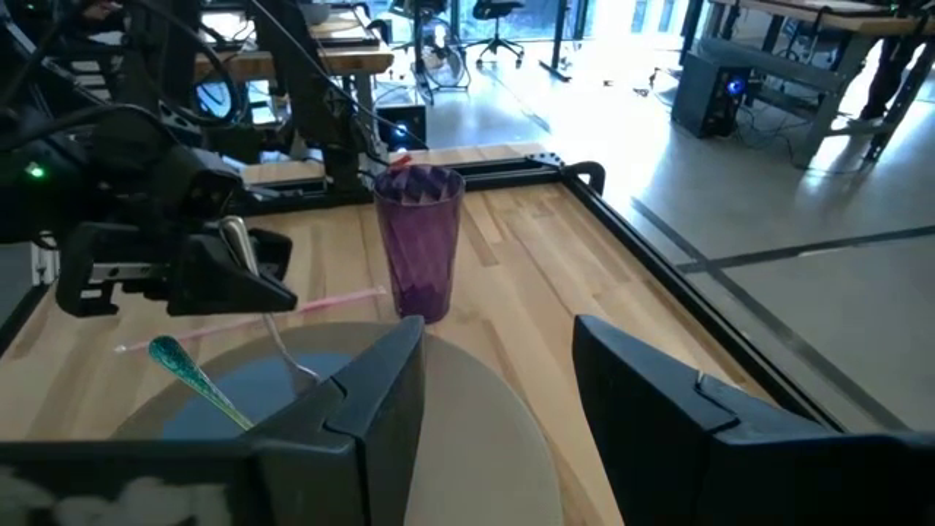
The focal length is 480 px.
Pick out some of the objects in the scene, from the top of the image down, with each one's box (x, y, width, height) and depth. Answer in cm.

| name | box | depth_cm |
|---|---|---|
| black office chair | [780, 19, 69, 45] | 282.3 |
| black computer tower | [671, 53, 80, 84] | 313.3 |
| black computer tower | [377, 95, 50, 57] | 231.2 |
| wooden desk | [0, 145, 763, 380] | 62.8 |
| purple plastic cup | [374, 165, 91, 158] | 42.9 |
| round beige placemat | [114, 323, 448, 203] | 39.5 |
| green handled utensil | [149, 336, 104, 94] | 35.9 |

